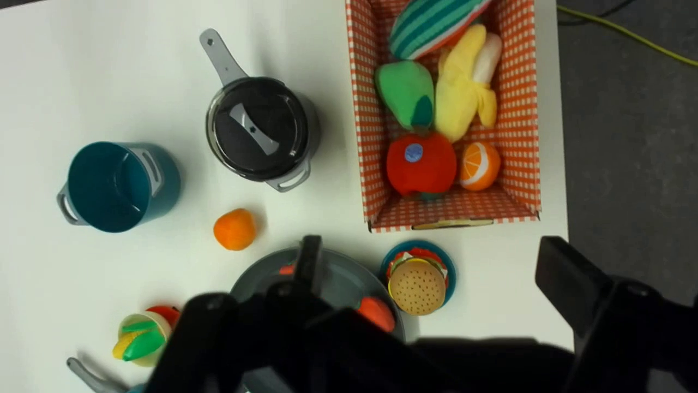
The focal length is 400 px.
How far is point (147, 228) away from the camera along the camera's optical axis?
0.587 metres

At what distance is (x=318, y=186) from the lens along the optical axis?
543mm

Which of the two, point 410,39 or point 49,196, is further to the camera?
point 49,196

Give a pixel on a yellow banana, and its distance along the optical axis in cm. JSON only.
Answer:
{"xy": [458, 87], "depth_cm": 43.2}

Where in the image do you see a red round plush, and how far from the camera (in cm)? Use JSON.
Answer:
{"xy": [421, 164], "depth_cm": 43.9}

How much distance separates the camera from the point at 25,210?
0.610m

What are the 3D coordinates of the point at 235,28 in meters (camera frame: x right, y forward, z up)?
(-0.149, 0.522, 0.220)

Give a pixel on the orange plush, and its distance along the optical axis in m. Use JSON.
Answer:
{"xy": [235, 230], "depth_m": 0.524}

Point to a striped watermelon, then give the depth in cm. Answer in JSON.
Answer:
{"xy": [435, 27], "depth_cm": 38.6}

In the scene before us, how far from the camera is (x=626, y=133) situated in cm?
117.0

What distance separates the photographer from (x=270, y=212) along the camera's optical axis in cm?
55.8

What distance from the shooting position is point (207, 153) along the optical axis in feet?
1.824

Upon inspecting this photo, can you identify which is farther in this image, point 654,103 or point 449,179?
point 654,103

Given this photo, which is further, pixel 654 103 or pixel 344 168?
pixel 654 103

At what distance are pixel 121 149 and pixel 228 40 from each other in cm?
20.3

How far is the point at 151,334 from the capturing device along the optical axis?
0.562m

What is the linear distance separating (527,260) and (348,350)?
1.640ft

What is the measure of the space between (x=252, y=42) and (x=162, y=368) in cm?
50.4

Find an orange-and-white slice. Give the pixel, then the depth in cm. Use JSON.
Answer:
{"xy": [480, 165], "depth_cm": 45.8}

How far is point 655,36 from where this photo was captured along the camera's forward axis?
1115 millimetres

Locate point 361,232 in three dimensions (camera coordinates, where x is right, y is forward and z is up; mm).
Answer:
(15, 546, -48)

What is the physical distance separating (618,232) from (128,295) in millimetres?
1319

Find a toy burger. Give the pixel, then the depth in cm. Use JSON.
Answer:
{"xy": [417, 286], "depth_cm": 48.0}
